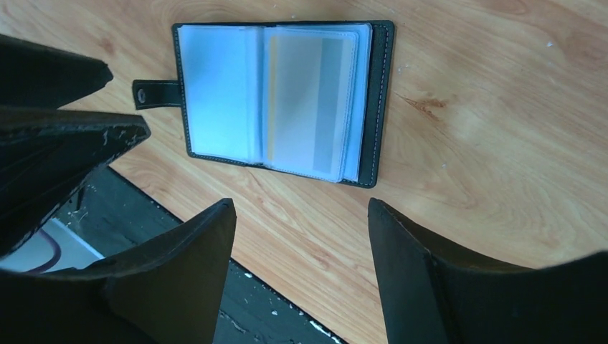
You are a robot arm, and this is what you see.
**Question:** How far are the pincers' tips from the card holder near [313, 152]?
Options: 41 centimetres | 7 centimetres | 23 centimetres | 13 centimetres
**Answer:** 7 centimetres

